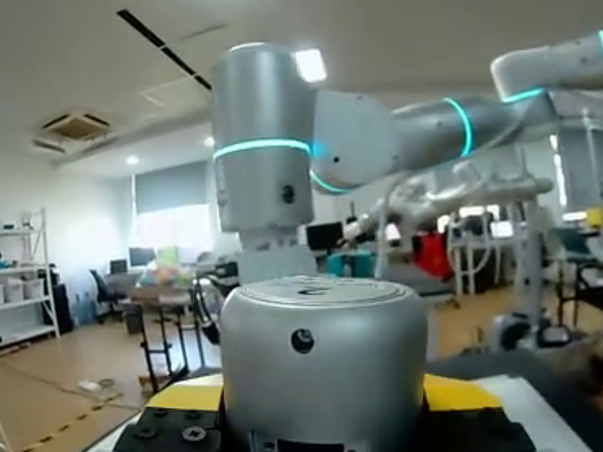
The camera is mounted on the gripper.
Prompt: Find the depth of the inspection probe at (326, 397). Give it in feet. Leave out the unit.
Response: 0.2

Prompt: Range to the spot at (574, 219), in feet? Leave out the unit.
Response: 12.8

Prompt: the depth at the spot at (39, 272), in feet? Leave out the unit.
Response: 12.4

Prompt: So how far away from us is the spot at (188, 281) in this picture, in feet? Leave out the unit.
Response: 7.2

